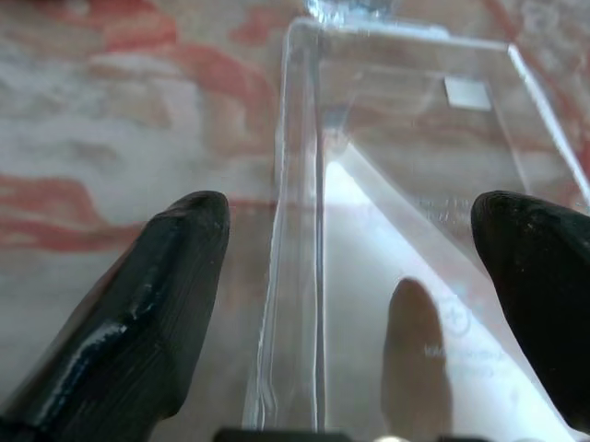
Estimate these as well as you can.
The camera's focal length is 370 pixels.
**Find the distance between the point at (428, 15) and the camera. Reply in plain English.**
The z-distance from the camera to the point at (428, 15) is 216 millimeters.

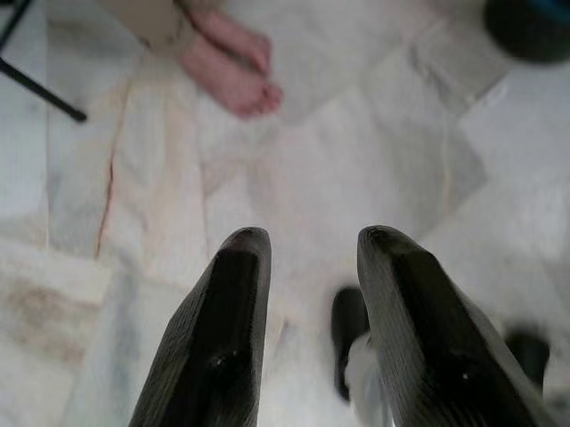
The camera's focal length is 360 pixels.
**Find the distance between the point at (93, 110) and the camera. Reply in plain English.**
The z-distance from the camera to the point at (93, 110) is 784 millimeters.

